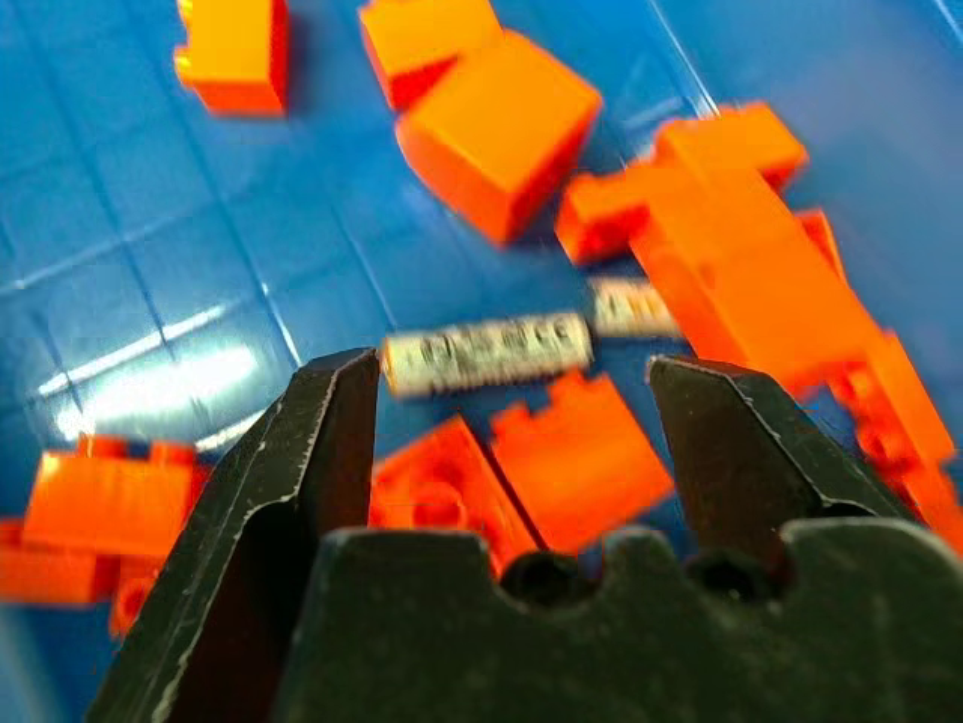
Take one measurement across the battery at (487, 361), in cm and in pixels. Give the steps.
Real span ~ 1.3 cm
Edges: (482, 323), (490, 383)
Apparent span = sqrt((490 - 482)**2 + (383 - 323)**2) = 61 px
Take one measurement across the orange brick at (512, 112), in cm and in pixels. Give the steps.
Real span ~ 4.0 cm
Edges: (442, 197), (555, 61)
Apparent span = sqrt((555 - 442)**2 + (197 - 61)**2) = 177 px
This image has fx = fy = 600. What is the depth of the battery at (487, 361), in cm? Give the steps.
Distance = focal length * real span / apparent span = 600 * 1.3 / 61 = 12.8 cm
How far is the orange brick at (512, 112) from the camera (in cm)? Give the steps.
Distance = focal length * real span / apparent span = 600 * 4.0 / 177 = 13.6 cm
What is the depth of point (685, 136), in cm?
13.9
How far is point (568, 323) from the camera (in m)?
0.135
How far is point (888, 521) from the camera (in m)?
0.059
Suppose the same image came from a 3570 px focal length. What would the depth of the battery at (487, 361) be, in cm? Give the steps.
Distance = focal length * real span / apparent span = 3570 * 1.3 / 61 = 76.1 cm
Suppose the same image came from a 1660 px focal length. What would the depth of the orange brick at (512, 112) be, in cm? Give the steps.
Distance = focal length * real span / apparent span = 1660 * 4.0 / 177 = 37.5 cm
